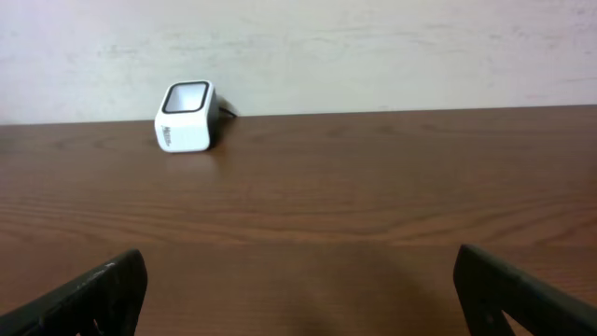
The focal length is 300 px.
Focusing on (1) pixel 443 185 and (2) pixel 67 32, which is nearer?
(1) pixel 443 185

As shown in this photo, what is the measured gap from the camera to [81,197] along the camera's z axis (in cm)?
41.7

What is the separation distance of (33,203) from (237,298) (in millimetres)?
346

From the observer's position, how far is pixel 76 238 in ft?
1.146

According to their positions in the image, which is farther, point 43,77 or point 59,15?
point 43,77

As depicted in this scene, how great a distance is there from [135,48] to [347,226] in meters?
0.507

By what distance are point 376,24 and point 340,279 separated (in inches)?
16.65

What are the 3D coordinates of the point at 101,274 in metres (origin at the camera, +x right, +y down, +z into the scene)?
(-0.048, 0.027, 0.074)

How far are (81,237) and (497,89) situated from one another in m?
0.687

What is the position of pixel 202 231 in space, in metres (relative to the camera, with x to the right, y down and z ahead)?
(-0.106, 0.073, 0.346)

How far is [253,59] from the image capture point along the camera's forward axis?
1.818 ft

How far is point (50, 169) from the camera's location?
48.9 cm

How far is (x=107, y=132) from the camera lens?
603mm

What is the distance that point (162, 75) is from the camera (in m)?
0.583

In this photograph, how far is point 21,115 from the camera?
0.655m

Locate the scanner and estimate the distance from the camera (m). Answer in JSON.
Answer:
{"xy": [187, 116], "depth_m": 0.470}

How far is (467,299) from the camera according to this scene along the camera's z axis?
9.0cm

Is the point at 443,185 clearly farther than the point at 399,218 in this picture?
Yes
